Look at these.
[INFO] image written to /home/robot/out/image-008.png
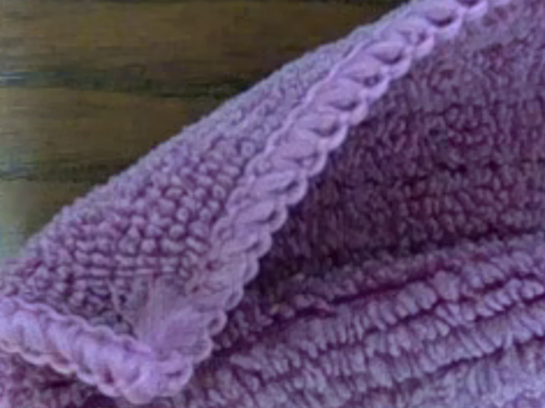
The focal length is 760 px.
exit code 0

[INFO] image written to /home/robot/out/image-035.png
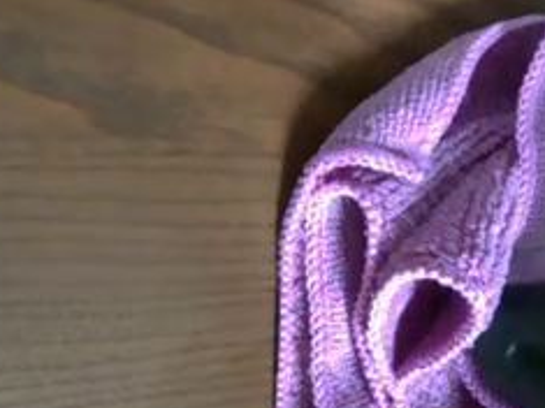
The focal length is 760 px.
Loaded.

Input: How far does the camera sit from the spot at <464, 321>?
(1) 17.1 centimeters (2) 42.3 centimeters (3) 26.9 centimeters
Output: 1
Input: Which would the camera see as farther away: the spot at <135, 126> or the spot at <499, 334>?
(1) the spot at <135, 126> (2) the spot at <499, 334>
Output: 2
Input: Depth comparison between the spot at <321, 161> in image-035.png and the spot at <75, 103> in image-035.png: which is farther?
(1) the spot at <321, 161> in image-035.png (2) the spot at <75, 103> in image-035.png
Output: 1
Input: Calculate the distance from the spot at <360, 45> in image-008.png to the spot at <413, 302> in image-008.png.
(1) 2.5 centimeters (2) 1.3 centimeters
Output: 1
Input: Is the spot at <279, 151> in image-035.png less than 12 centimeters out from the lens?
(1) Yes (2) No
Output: 2
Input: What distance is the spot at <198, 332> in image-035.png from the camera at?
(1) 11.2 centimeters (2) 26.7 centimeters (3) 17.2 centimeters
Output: 3
